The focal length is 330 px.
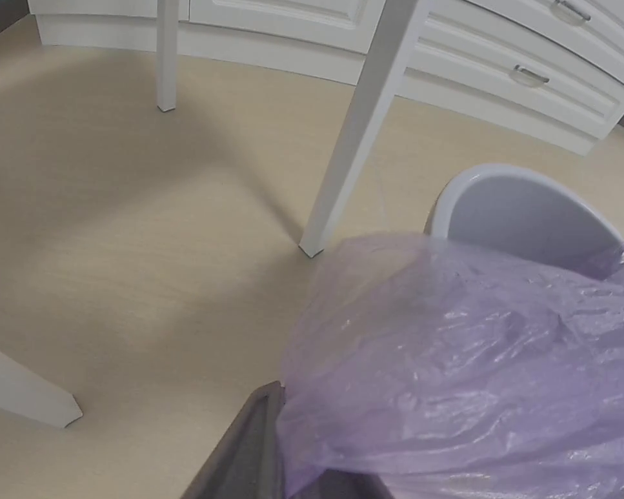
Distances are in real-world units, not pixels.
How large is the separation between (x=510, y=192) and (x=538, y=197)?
30 millimetres

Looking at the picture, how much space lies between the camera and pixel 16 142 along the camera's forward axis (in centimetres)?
40.8

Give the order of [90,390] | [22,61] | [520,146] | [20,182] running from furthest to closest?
[520,146], [22,61], [20,182], [90,390]

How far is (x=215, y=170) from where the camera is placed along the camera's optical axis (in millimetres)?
475

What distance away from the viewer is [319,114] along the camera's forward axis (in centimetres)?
62.4

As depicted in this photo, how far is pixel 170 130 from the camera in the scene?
1.646ft

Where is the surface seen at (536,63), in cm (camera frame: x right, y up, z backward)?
(54.3, 42.4, -63.9)

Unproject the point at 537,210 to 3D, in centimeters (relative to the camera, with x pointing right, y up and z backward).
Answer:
(17.8, 2.8, -23.7)

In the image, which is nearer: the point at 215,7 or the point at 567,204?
the point at 567,204

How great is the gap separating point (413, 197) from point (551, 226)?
315 millimetres

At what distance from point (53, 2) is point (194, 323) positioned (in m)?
0.774

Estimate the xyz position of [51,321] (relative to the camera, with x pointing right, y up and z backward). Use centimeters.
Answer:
(-28.0, -8.4, -29.8)

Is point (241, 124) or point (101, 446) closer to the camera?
point (101, 446)

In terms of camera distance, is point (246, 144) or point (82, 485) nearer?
point (82, 485)

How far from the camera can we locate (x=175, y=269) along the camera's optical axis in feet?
1.225

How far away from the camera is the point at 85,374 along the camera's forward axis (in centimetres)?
28.2

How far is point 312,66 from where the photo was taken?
691 millimetres

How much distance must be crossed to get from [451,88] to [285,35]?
41.5 cm

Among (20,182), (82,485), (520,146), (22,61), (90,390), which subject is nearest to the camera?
(82,485)

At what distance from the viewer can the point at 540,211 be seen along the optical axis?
0.778 ft

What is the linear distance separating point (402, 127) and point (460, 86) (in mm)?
221

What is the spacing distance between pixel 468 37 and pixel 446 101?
176 mm

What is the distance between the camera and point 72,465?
0.751 feet
